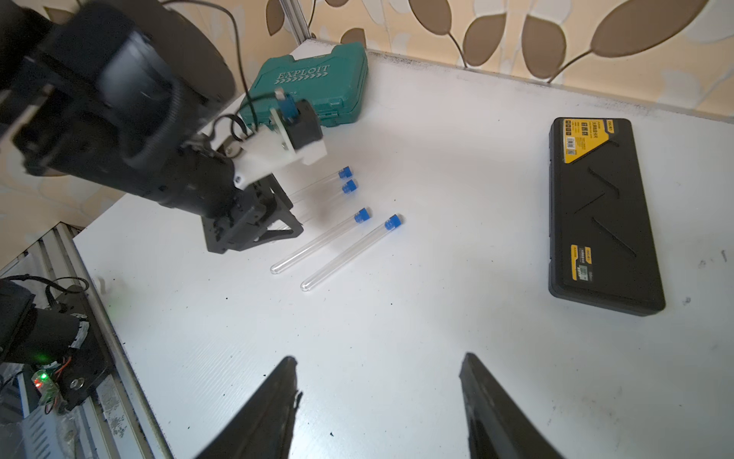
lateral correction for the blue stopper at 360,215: left
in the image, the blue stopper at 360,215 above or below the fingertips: above
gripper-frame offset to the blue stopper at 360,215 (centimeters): 2.1 to the left, 7.5 down and 29.1 forward
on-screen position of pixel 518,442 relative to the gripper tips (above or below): below
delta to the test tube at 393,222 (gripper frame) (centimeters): 2.7 to the right, 7.3 down and 26.7 forward
